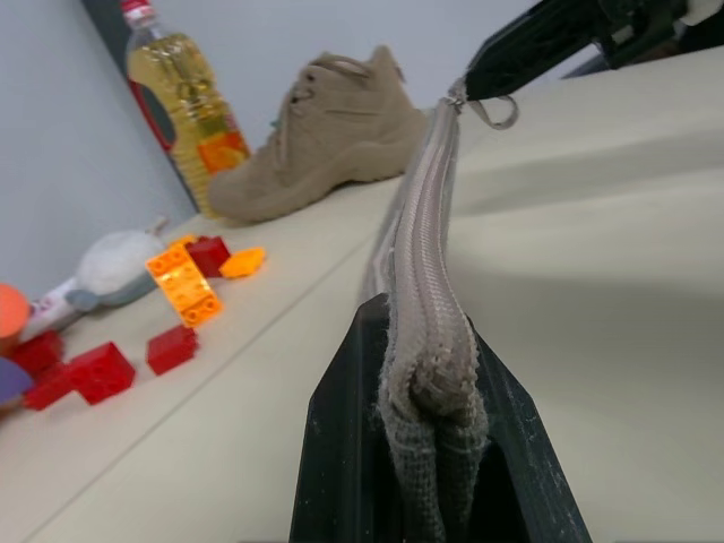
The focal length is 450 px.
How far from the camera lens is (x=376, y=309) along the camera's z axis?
0.266 ft

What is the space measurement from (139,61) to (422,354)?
0.60 m

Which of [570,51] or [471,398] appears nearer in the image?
[471,398]

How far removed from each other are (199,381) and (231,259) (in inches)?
6.03

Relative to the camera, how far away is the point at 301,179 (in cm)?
48.3

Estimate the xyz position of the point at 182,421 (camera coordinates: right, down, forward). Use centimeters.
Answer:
(-9.9, 8.2, 24.7)

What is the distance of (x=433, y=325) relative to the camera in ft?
0.20

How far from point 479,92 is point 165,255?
0.25 meters

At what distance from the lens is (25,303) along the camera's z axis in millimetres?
357

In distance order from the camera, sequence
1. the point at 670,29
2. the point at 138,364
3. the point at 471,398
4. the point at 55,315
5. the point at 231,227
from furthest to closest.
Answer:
the point at 231,227
the point at 55,315
the point at 138,364
the point at 670,29
the point at 471,398

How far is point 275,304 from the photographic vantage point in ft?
1.08

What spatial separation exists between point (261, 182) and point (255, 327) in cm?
22.8

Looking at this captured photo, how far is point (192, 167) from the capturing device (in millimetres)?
565

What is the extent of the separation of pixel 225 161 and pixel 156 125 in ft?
0.33

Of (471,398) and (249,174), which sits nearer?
(471,398)

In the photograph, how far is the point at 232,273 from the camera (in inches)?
15.53

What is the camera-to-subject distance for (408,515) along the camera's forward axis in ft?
0.19

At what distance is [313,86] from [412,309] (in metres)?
0.43

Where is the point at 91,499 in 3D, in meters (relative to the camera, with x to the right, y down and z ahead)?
(-0.133, 0.111, 0.218)

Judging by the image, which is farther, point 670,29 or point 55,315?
point 55,315

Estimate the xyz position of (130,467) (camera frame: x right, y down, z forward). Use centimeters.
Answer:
(-11.9, 10.0, 22.9)

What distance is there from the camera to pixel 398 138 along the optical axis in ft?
1.53

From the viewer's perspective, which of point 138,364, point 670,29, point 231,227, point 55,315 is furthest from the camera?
point 231,227
